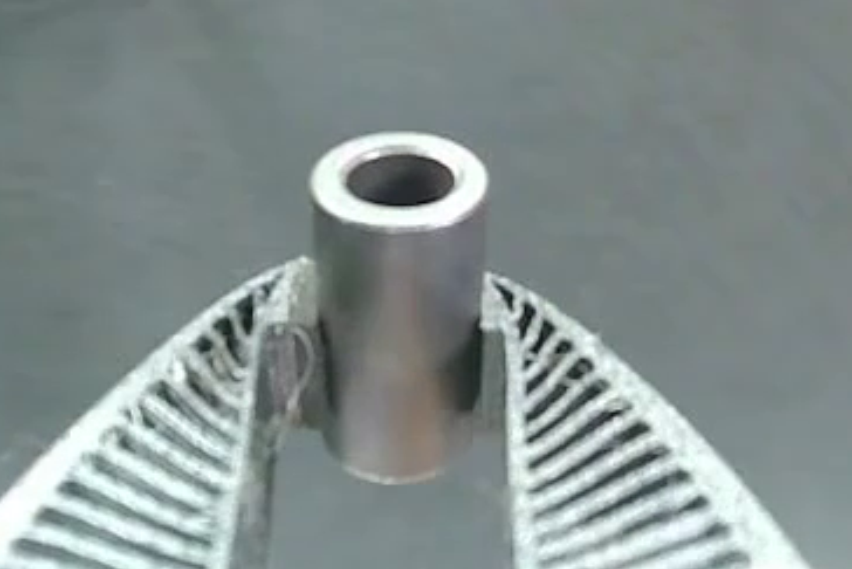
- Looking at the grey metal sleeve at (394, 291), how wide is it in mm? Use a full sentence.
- The grey metal sleeve at (394, 291) measures 19 millimeters across.
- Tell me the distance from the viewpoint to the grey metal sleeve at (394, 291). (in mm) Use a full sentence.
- Relative to the camera, the grey metal sleeve at (394, 291) sits at a depth of 118 millimeters.
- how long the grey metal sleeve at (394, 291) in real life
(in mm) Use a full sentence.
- Taking its longest dimension, the grey metal sleeve at (394, 291) measures about 43 millimeters.
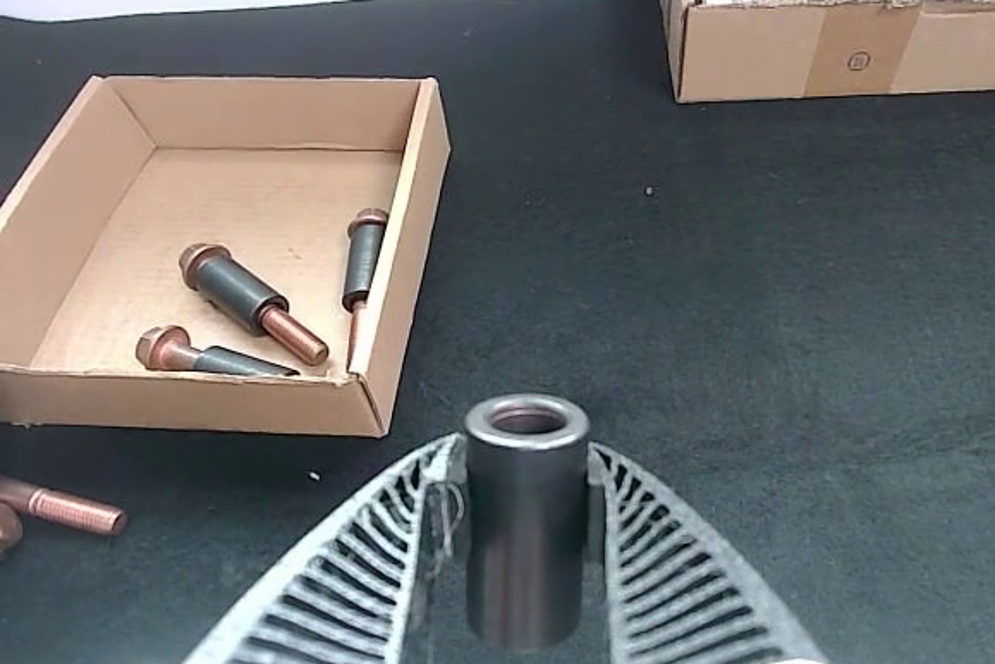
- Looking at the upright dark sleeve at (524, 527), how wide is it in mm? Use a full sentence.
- The upright dark sleeve at (524, 527) measures 19 millimeters across.
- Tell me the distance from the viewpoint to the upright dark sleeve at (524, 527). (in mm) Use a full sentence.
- Relative to the camera, the upright dark sleeve at (524, 527) sits at a depth of 120 millimeters.
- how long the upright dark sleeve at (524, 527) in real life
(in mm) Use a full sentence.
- Taking its longest dimension, the upright dark sleeve at (524, 527) measures about 41 millimeters.
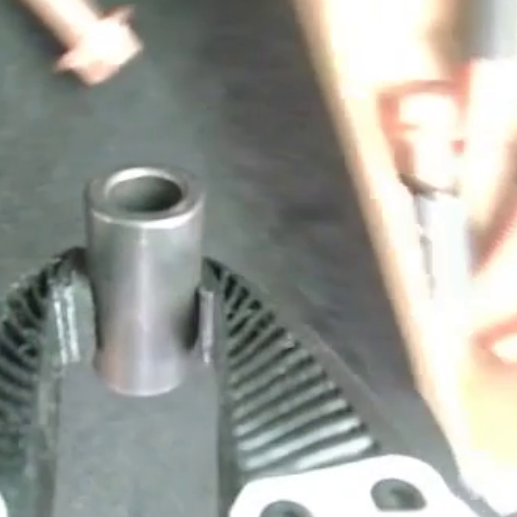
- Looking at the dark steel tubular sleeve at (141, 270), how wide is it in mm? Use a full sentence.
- The dark steel tubular sleeve at (141, 270) measures 19 millimeters across.
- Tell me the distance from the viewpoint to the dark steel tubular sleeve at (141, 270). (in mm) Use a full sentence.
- Relative to the camera, the dark steel tubular sleeve at (141, 270) sits at a depth of 118 millimeters.
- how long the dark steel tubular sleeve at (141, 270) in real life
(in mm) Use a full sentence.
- Taking its longest dimension, the dark steel tubular sleeve at (141, 270) measures about 42 millimeters.
